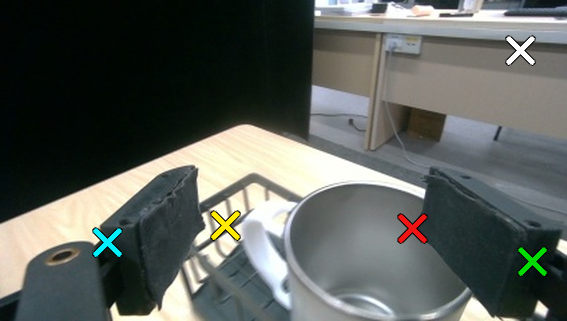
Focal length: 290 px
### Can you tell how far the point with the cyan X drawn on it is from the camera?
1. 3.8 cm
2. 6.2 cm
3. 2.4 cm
2.

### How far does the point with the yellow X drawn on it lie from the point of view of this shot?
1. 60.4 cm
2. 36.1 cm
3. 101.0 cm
2.

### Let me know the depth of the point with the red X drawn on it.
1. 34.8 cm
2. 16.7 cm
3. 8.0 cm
2.

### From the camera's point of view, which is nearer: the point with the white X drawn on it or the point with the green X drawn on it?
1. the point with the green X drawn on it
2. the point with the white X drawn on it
1.

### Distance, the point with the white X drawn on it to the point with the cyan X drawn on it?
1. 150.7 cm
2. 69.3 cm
1.

